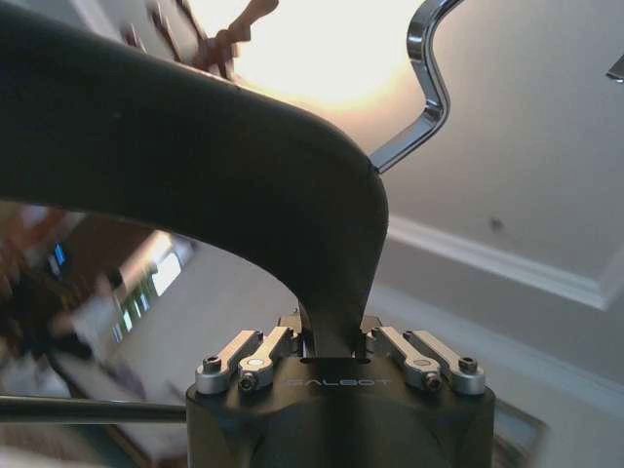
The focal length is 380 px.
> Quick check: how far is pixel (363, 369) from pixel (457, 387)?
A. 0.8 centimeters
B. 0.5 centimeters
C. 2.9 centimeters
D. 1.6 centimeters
C
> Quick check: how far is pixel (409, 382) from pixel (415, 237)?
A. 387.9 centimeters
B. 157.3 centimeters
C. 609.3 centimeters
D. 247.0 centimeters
D
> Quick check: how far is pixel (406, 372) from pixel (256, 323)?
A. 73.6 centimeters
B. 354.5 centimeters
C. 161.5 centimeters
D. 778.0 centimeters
B
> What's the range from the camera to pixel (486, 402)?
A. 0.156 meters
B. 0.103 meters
B
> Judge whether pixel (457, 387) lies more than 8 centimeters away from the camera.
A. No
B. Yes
B
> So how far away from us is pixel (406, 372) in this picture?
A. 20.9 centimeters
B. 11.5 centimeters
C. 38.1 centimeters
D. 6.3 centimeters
B
